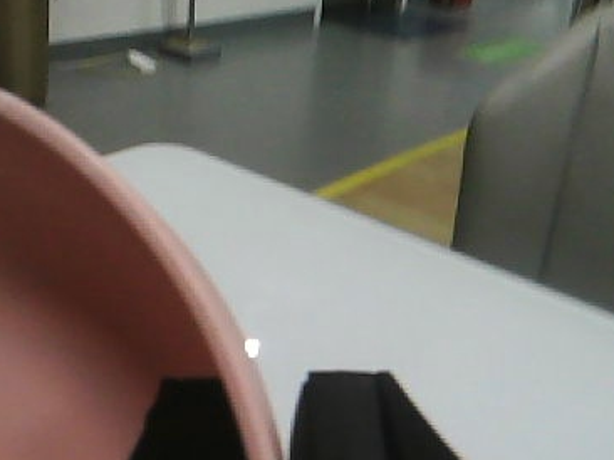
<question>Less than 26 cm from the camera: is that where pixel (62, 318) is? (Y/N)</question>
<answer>Y</answer>
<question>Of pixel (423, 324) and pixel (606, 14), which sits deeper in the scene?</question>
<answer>Pixel (606, 14)</answer>
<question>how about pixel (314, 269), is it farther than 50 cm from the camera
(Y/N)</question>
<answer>Y</answer>
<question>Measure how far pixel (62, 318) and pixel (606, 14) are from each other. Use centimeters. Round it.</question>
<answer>107 cm</answer>
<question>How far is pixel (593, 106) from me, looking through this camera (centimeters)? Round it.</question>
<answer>108 cm</answer>
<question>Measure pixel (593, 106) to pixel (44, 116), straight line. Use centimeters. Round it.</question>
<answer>106 cm</answer>
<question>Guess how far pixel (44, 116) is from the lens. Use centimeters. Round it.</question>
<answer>10 cm</answer>
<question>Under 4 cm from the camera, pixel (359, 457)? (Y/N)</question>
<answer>N</answer>
